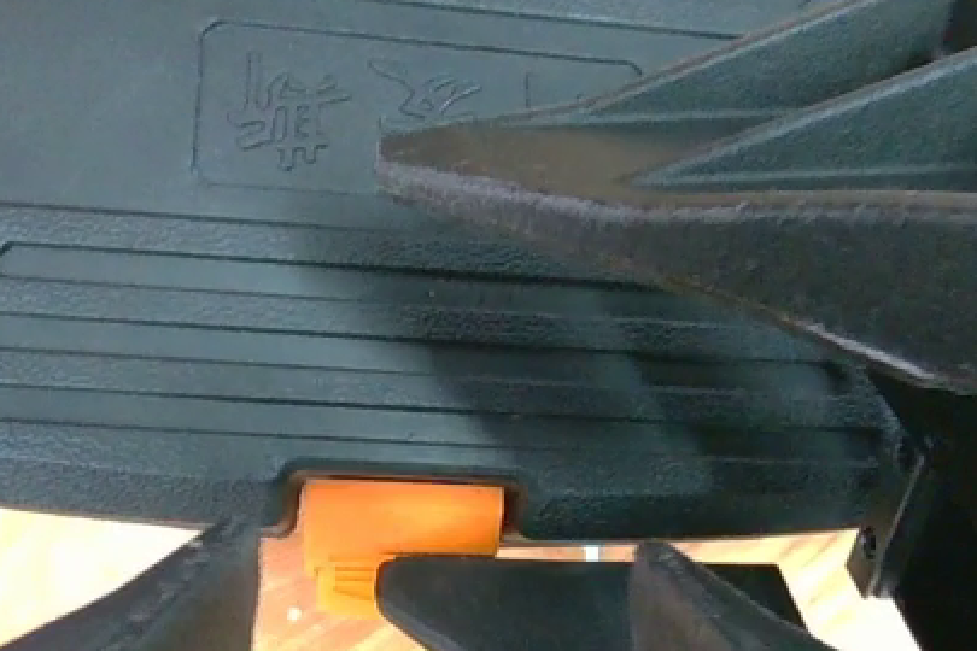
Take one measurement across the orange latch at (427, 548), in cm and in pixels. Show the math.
Physical size ≈ 3.5 cm
Edges: (305, 548), (495, 548)
Size in pixels = 495 − 305 = 190 px
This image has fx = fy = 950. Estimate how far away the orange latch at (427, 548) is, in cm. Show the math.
Depth = focal length × physical size ÷ size in pixels = 950 × 3.5 ÷ 190 = 17.5 cm
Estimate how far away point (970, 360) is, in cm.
8.3
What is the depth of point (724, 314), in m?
0.169
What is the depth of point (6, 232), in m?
0.156
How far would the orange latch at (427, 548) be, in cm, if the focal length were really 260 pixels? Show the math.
Depth = focal length × physical size ÷ size in pixels = 260 × 3.5 ÷ 190 = 4.8 cm
